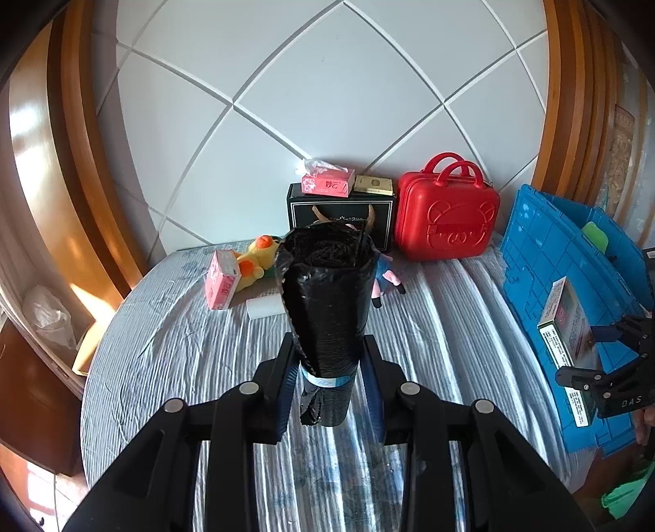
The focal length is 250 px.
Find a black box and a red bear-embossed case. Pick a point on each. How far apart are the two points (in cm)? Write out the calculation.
Black box: pixel (353, 207), depth ≈ 60.9 cm
Red bear-embossed case: pixel (446, 213), depth ≈ 56.0 cm
Offset across the image ≈ 23.0 cm
Depth offset = 60.9 - 56.0 = 4.9 cm
Straight-line distance = sqrt(offset across the image^2 + depth offset^2) = sqrt(23.0^2 + 4.9^2) = 23.5 cm
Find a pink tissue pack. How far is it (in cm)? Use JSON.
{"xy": [224, 274], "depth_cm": 48.2}
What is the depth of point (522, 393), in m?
0.360
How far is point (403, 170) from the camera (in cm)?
69.6
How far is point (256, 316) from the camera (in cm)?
52.6
